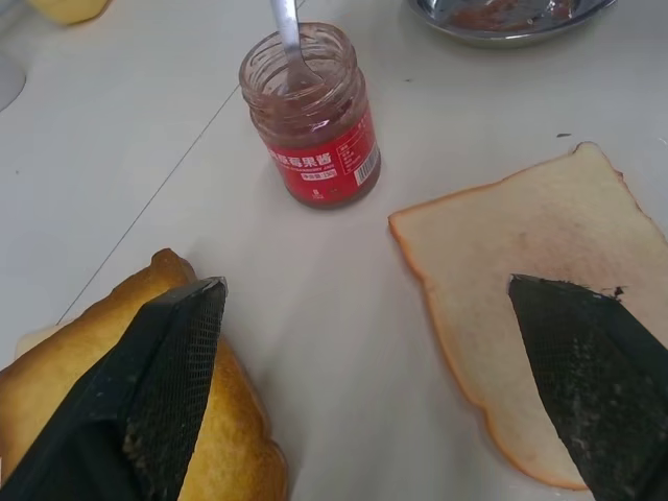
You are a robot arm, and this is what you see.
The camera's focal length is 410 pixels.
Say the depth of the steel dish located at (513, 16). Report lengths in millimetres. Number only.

277

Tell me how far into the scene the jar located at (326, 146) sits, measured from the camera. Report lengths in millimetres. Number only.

194

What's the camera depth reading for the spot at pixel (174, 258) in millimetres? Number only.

221

